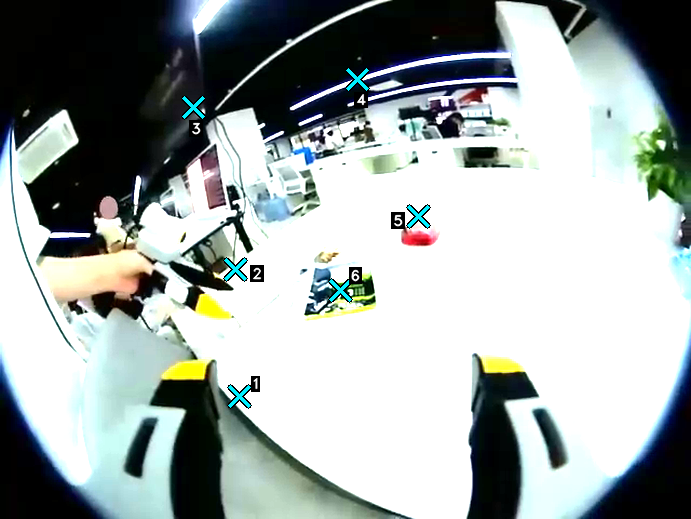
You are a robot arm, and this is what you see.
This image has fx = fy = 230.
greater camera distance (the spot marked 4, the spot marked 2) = spot marked 4
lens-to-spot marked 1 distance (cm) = 23.1
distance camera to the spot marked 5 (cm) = 20.3
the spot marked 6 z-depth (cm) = 37.7
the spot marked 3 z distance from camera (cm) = 39.3
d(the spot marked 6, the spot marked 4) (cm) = 523.9
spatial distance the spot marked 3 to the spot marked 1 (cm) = 64.4
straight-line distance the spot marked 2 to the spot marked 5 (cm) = 54.5
